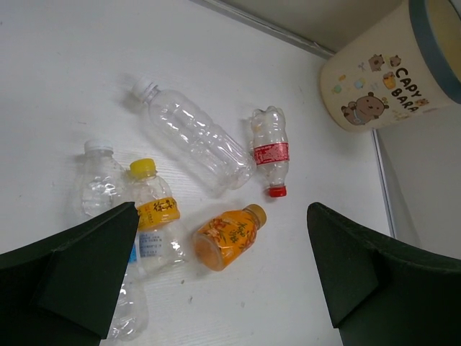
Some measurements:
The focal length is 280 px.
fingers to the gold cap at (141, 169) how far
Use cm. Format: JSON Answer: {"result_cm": 24.3}
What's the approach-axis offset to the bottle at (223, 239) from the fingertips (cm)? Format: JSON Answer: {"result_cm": 9.1}
